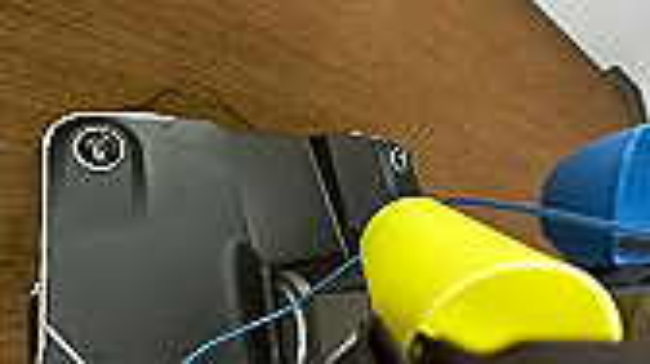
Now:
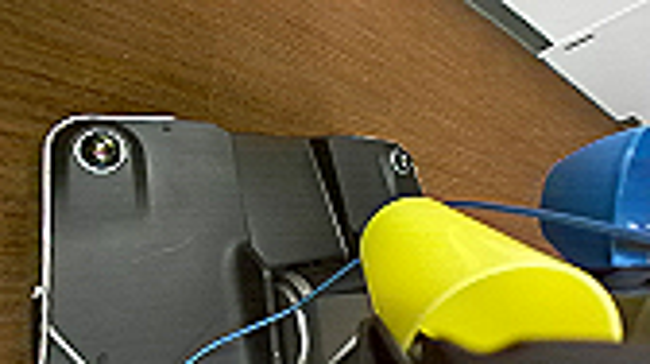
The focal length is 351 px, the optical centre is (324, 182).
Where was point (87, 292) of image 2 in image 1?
[85, 290]
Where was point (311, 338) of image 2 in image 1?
[310, 335]
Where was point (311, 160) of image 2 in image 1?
[311, 160]
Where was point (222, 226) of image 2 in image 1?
[221, 224]
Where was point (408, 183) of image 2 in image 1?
[408, 183]
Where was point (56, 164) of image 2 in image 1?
[54, 160]
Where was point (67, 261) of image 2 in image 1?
[65, 258]
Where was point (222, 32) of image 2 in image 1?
[222, 31]
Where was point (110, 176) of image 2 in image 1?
[109, 172]
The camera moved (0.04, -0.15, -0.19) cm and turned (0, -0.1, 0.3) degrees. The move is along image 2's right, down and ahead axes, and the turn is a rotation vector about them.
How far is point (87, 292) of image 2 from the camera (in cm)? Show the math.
Same point in image 1: (85, 290)
Lens distortion: small
Corrected for the turn = (85, 290) rotated by (0, 0.1, -0.3) degrees = (86, 291)
Parallax in x = 86 - 87 = -1 px, too small to triangulate
Estimated depth: about 38.3 cm
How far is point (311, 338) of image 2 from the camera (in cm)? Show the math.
Same point in image 1: (310, 335)
Lens distortion: small
Corrected for the turn = (310, 335) rotated by (0, 0.1, -0.3) degrees = (311, 335)
Parallax in y = 335 - 338 = -3 px, too small to triangulate
Estimated depth: about 38.6 cm
